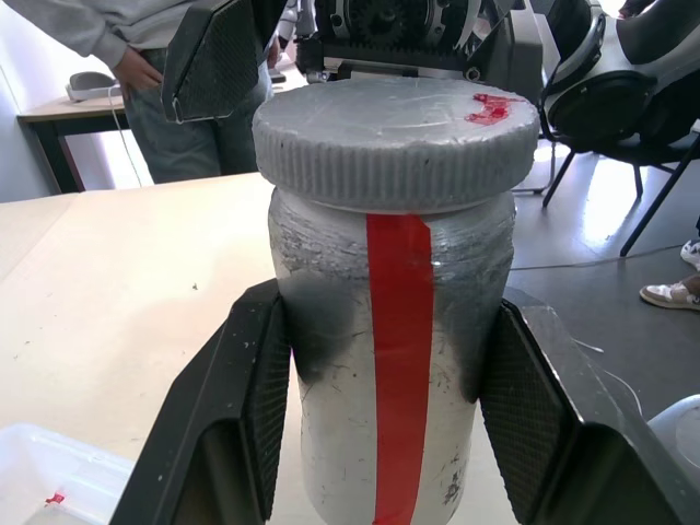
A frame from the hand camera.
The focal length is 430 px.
The distance of the person at column 139, row 71 from point column 101, row 509 is about 87.6cm.
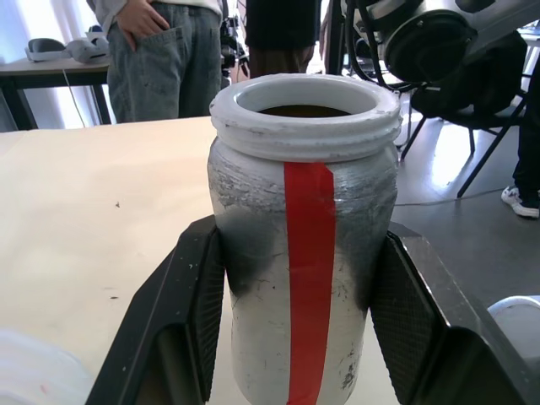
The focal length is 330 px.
The distance of point column 219, row 269 from the jar at column 305, row 279 is about 2.2cm.
